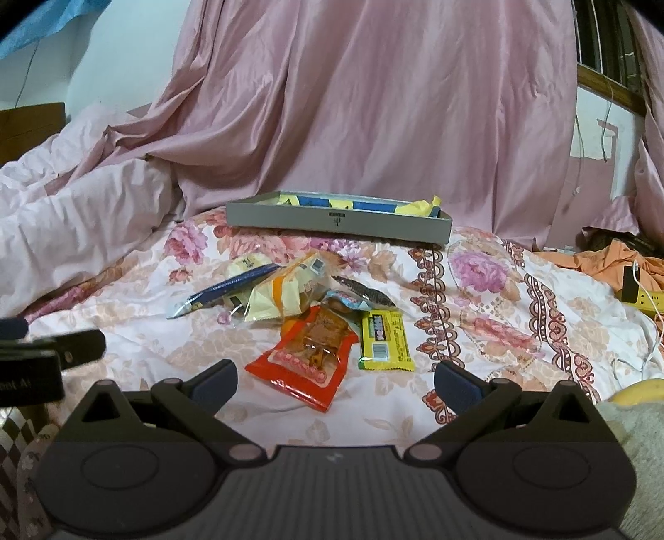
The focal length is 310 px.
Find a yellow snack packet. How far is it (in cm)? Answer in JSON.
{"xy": [384, 332], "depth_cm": 35.4}
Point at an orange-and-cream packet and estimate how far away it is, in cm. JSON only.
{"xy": [289, 291], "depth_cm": 34.2}
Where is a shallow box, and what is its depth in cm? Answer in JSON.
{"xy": [261, 210], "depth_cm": 46.4}
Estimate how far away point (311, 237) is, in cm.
47.6
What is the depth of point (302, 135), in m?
0.736
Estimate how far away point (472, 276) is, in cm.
41.2
